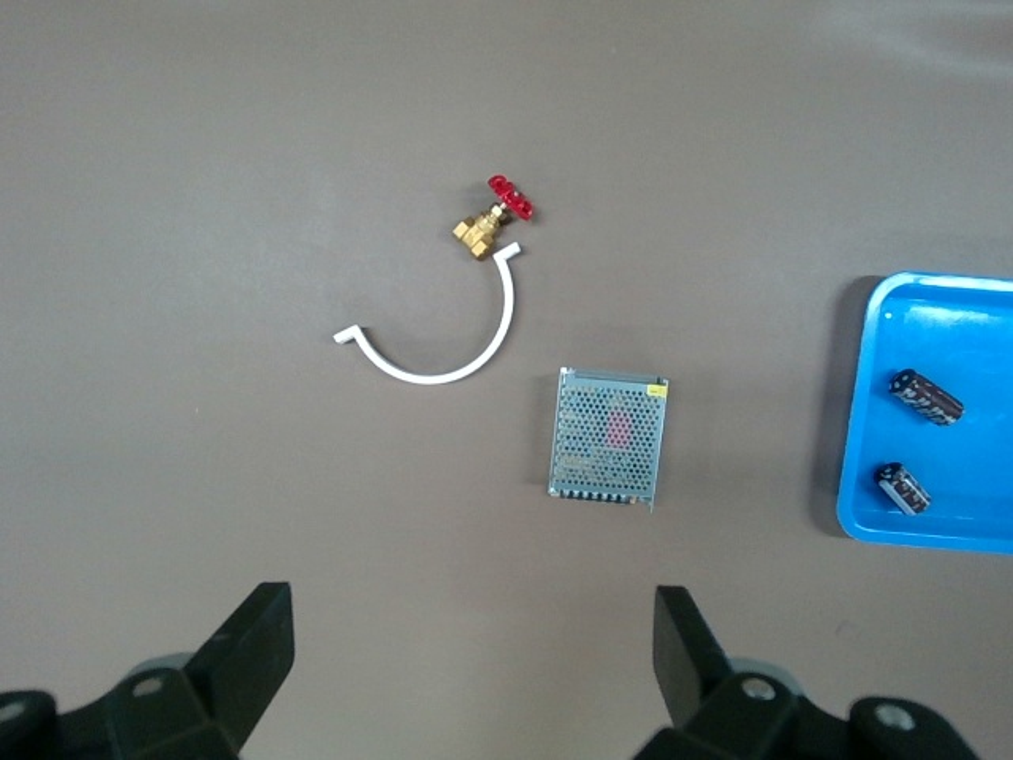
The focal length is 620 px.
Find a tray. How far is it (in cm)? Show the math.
Position in the image: (944, 325)
Opposite edges: (923, 545), (945, 276)
Apparent size = √((945 - 923)² + (545 - 276)²) = 270 px
Physical size ≈ 25.8 cm
Distance from the camera = focal length × physical size / apparent size = 620 × 25.8 / 270 = 59.2 cm
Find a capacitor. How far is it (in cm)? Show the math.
Position in the image: (909, 387)
Opposite edges: (895, 376), (956, 419)
Apparent size = √((956 - 895)² + (419 - 376)²) = 75 px
Physical size ≈ 6.8 cm
Distance from the camera = focal length × physical size / apparent size = 620 × 6.8 / 75 = 56.2 cm
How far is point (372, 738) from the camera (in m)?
0.664
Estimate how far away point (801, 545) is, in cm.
63.1
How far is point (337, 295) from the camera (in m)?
0.608
